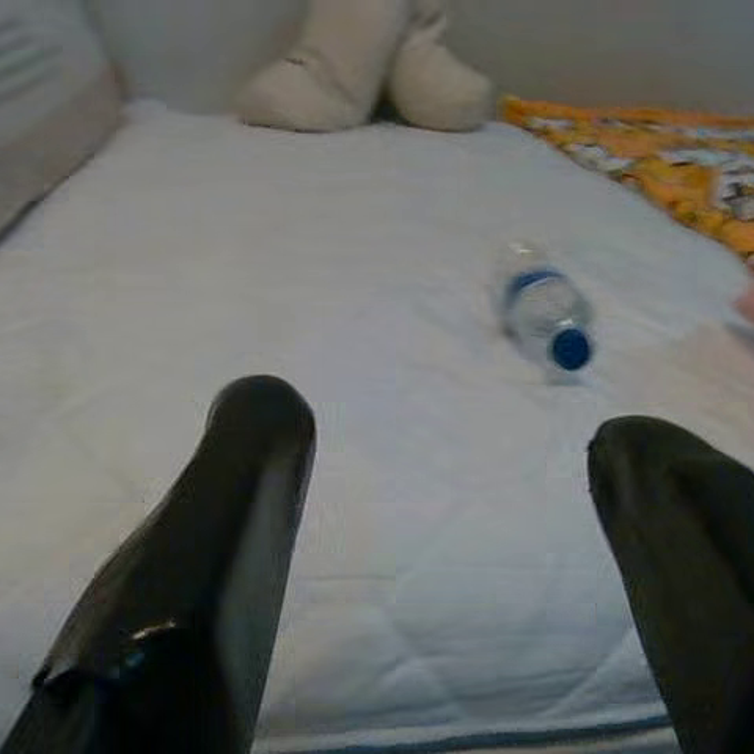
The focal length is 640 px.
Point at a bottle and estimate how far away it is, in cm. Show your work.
Pixel: (544, 313)
Endpoints: (509, 335), (573, 284)
Size in the image = √((573 - 509)² + (335 - 284)²) = 82 px
True size ≈ 6.5 cm
Depth = focal length · true size / size in the image = 640 · 6.5 / 82 = 50.7 cm
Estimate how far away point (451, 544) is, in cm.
35.7
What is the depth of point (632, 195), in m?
0.939
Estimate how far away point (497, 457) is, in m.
0.410
